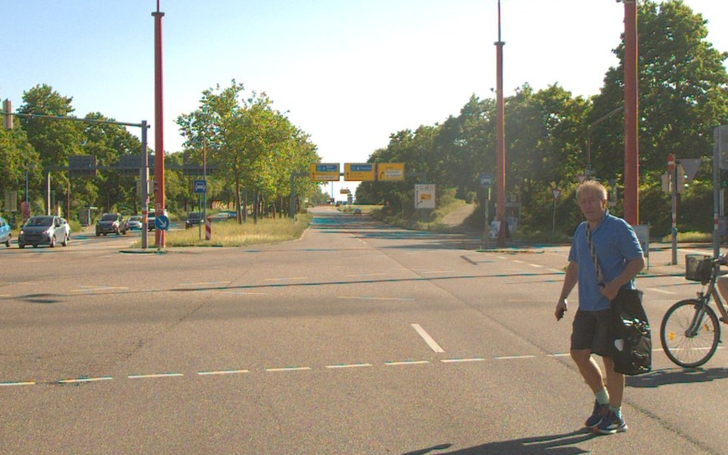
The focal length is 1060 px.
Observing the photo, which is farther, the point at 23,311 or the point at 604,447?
the point at 23,311

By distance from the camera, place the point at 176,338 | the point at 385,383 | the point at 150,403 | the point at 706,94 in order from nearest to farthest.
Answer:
the point at 150,403 → the point at 385,383 → the point at 176,338 → the point at 706,94

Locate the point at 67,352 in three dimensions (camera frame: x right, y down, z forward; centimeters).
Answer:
(-339, 136, 1202)

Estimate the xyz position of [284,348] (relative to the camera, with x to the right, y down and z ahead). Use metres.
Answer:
(-0.94, 1.36, 12.52)

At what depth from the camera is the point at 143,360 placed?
37.7ft

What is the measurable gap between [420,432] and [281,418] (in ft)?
3.99

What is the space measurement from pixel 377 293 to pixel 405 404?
39.5ft

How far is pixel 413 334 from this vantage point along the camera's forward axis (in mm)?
14060

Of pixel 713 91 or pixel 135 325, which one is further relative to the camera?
pixel 713 91

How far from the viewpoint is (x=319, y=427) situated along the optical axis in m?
8.00

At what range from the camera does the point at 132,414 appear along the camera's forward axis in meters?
8.40

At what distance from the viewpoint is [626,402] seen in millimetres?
8022

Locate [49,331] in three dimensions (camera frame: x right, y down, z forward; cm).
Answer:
(-419, 132, 1396)

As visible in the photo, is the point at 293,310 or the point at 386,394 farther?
the point at 293,310

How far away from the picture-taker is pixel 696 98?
6895 cm

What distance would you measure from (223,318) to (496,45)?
4162 cm

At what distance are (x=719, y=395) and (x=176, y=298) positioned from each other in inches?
465

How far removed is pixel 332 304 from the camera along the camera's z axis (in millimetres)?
18549

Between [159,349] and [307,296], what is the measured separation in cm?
804

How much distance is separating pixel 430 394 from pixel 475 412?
1.00 metres

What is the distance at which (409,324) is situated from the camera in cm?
1527

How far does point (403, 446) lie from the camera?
728cm

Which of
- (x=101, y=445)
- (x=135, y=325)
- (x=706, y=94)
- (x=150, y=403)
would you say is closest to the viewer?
(x=101, y=445)
